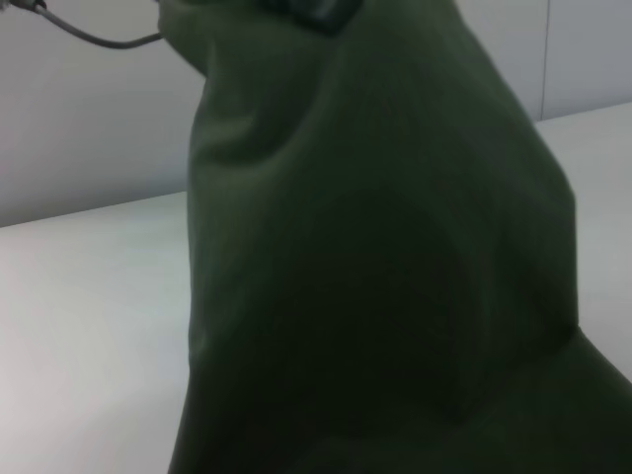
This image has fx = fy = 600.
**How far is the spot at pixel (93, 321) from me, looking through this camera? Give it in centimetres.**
44.3 cm from the camera.

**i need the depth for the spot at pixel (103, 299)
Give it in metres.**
That's 0.473 m.

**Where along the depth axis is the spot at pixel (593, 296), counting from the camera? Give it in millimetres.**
Looks like 405 mm.

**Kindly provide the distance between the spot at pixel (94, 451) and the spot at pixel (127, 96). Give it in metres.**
Around 0.463 m, point to point.

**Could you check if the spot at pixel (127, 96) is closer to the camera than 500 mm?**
No

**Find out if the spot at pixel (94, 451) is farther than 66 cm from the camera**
No

